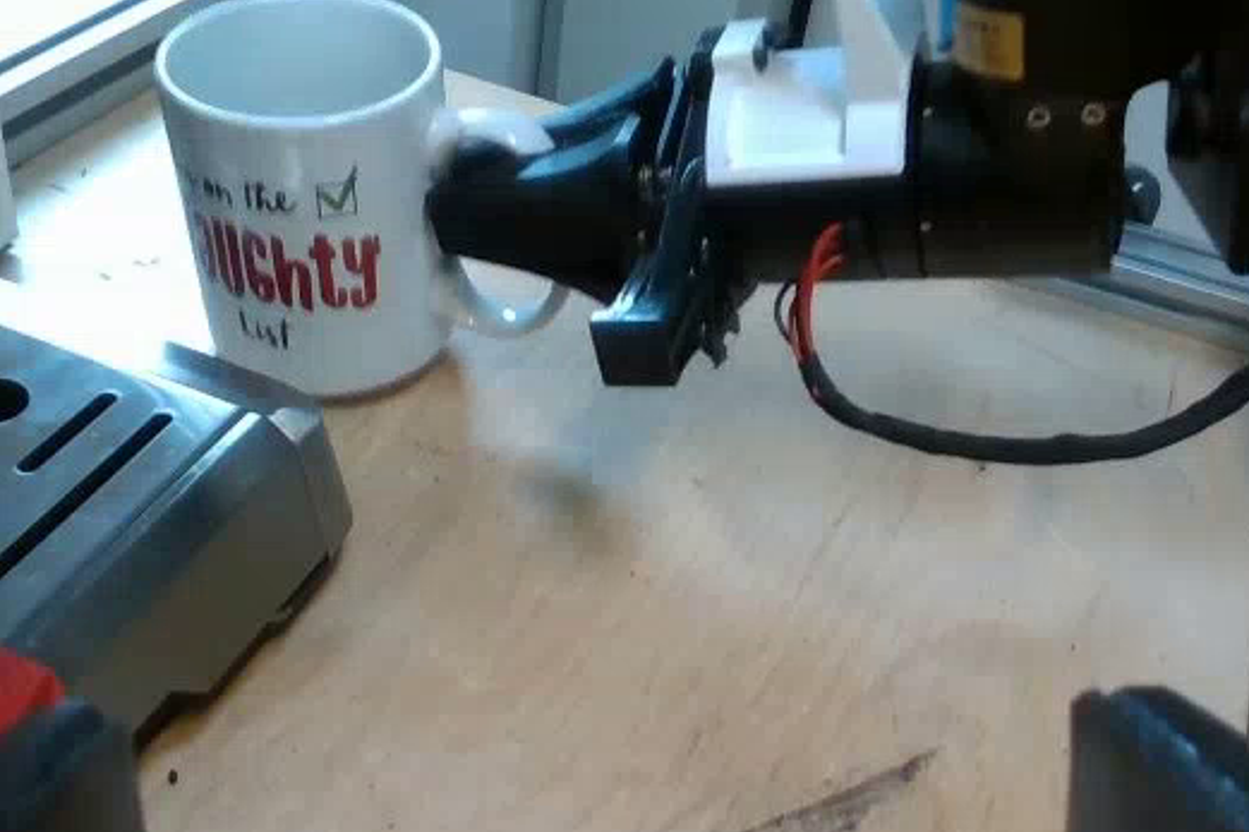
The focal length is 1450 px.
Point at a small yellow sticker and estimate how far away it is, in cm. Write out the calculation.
Pixel: (991, 39)
Edge pixels: (956, 36), (1022, 49)
Size in the image = sqrt((1022 - 956)^2 + (49 - 36)^2) = 67 px
Physical size ≈ 1.5 cm
Distance from the camera = focal length * physical size / size in the image = 1450 * 1.5 / 67 = 32.5 cm
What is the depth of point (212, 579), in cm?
33.8
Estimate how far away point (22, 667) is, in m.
0.117
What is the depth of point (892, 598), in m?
0.420
